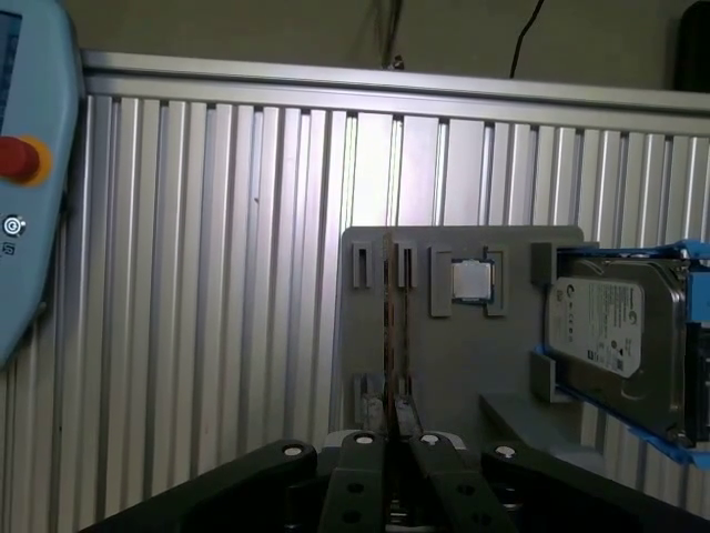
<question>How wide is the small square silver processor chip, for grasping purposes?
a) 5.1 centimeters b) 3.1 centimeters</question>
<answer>b</answer>
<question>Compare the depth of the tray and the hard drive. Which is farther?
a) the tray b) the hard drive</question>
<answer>a</answer>
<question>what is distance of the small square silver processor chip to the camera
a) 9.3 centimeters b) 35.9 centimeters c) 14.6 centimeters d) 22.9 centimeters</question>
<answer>b</answer>
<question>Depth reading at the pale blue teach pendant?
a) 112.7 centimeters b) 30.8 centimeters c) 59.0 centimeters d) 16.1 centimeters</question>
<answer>b</answer>
